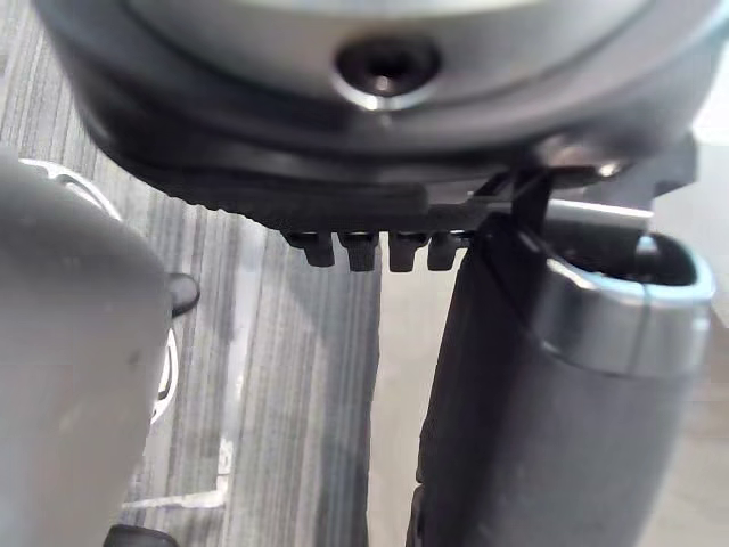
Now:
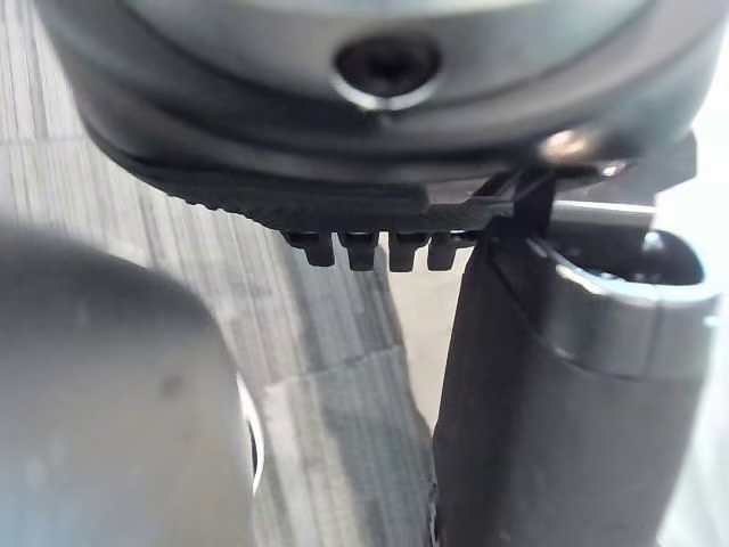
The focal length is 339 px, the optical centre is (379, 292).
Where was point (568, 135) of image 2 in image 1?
moved
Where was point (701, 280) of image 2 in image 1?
on the gripper
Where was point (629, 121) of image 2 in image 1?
moved
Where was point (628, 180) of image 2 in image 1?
moved
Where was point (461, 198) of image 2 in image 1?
on the gripper
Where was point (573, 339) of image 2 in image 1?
moved
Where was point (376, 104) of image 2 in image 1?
moved
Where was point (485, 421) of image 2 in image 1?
on the gripper
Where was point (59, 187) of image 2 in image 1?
out of view
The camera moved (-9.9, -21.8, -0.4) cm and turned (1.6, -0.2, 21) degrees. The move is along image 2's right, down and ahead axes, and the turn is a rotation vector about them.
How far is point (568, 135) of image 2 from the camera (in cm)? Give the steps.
Same point in image 1: it moved, so can't triangulate
Depth: about 4.7 cm
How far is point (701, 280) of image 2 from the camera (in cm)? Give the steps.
Same point in image 1: it moves with the camera, so can't triangulate
Depth: about 4.7 cm
